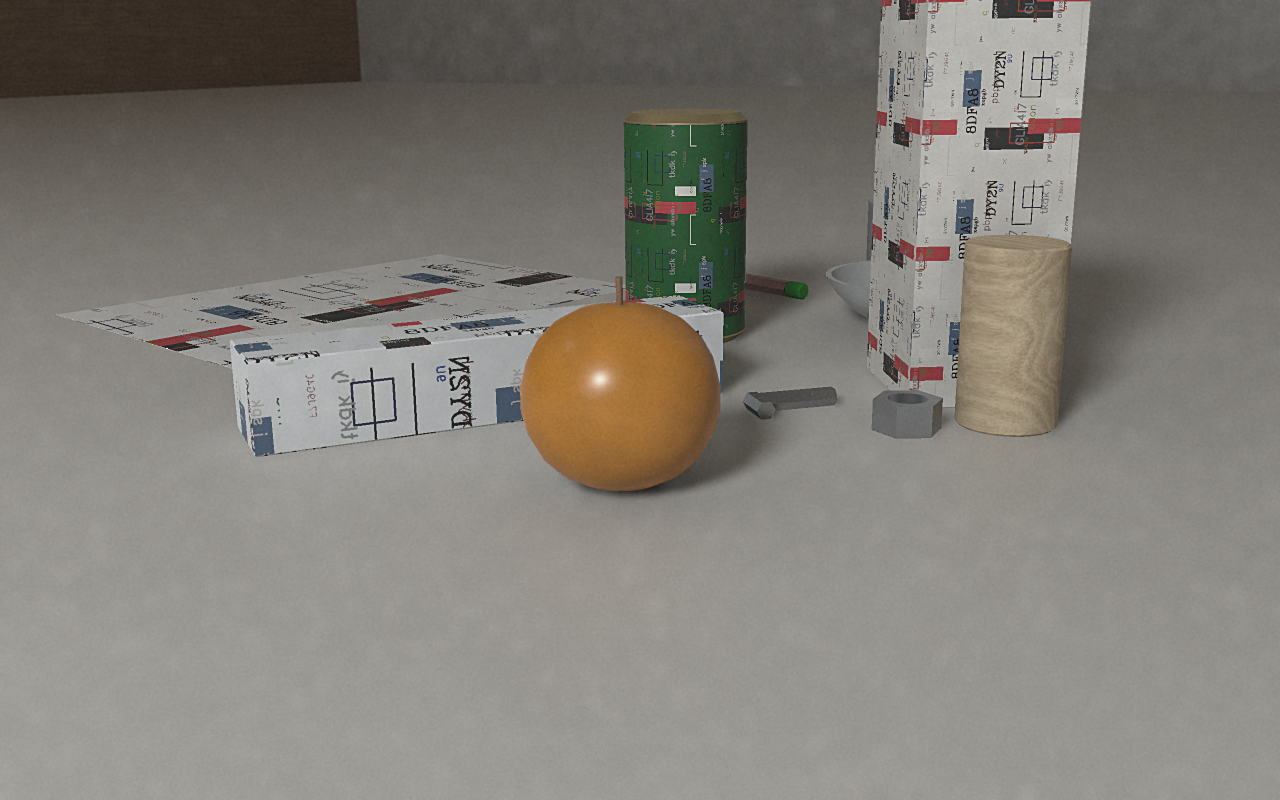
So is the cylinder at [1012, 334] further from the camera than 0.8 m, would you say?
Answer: No
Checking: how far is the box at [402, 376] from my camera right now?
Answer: About 0.533 m
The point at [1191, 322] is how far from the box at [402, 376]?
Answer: About 0.466 m
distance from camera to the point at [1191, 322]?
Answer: About 0.743 m
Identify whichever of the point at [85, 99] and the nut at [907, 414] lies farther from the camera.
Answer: The point at [85, 99]
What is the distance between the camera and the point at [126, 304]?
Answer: About 0.818 m
